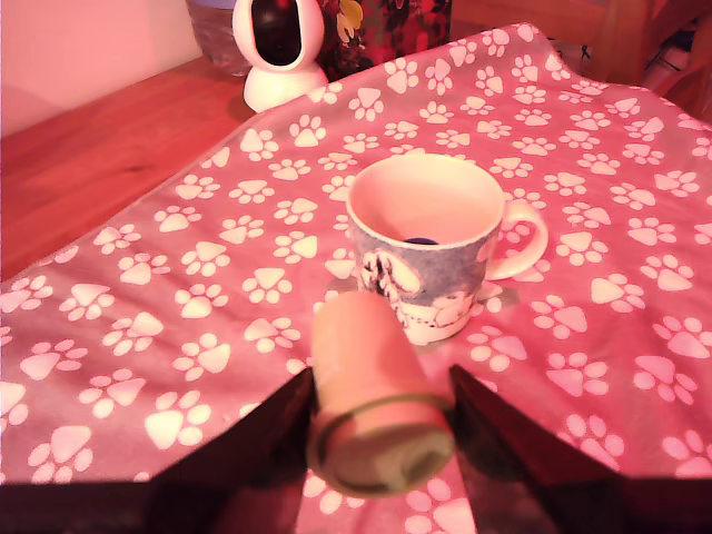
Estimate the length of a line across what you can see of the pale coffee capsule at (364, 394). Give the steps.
True size ≈ 2.7 cm
Endpoints: (317, 392), (448, 398)
Size in the image = √((448 - 317)² + (398 - 392)²) = 131 px
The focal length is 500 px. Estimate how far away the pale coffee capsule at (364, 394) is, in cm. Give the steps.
Depth = focal length × true size / size in the image = 500 × 2.7 / 131 = 10.3 cm
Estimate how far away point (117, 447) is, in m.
0.250
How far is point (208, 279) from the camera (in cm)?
33.3
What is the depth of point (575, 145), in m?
0.440
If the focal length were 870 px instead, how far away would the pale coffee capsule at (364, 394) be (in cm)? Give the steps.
Depth = focal length × true size / size in the image = 870 × 2.7 / 131 = 17.9 cm
